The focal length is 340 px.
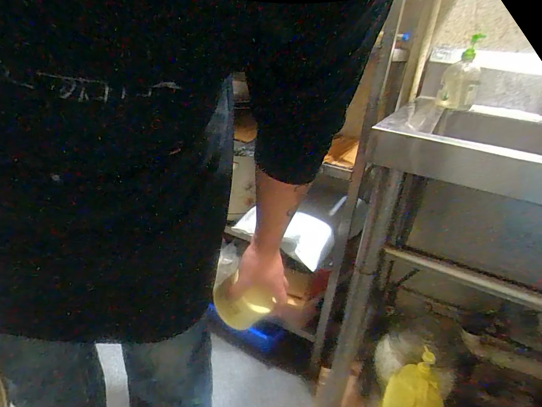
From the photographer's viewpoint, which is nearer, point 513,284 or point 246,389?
point 513,284

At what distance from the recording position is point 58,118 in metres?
0.45

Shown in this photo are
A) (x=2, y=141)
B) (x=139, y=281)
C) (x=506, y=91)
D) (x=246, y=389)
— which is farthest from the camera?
(x=246, y=389)

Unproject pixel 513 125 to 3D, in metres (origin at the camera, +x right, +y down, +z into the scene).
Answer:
(0.703, -0.225, 0.986)

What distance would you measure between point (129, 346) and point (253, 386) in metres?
0.66

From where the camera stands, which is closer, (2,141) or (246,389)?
(2,141)

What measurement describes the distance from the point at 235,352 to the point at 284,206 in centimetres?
82.7

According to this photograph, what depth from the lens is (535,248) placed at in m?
0.47

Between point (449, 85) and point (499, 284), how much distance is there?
1.750 feet

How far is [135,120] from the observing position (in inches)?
18.99

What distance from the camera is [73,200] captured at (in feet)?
1.57

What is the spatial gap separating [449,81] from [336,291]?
0.62 meters

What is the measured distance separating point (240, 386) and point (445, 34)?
1.19 metres

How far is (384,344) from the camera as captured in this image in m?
1.06

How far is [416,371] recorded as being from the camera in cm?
89.1

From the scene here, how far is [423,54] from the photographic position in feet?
3.12

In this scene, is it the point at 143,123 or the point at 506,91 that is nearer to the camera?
the point at 143,123

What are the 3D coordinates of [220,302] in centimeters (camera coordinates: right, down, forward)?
(-9.3, 18.0, 61.9)

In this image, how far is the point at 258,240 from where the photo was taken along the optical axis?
54.5 cm

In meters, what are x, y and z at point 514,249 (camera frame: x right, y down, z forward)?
(0.385, 0.073, 0.538)

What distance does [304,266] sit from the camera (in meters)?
0.87

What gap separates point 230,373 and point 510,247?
87.0cm

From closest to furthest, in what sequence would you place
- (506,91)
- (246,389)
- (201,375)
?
(201,375)
(506,91)
(246,389)
